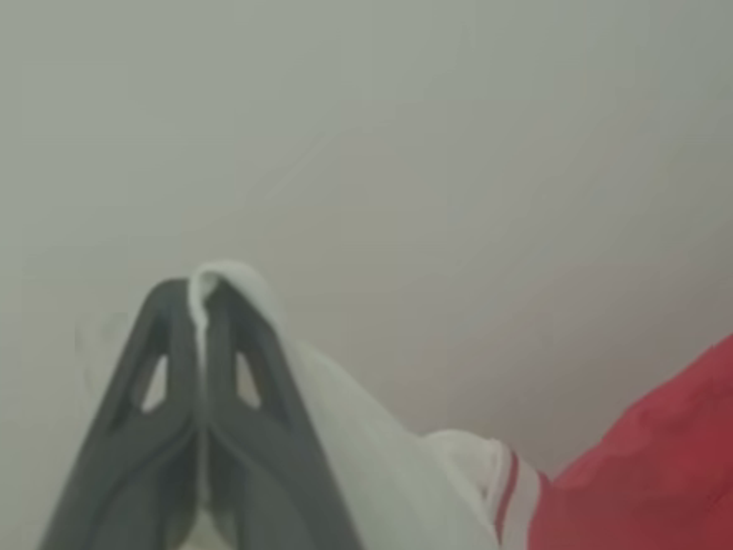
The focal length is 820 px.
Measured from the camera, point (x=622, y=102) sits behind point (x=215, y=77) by seven centimetres.
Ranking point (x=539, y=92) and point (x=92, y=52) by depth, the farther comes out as point (x=539, y=92).
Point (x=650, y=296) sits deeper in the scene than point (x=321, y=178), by eight centimetres.
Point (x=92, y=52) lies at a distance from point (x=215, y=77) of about five centimetres.
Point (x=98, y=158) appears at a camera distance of thirty centimetres.
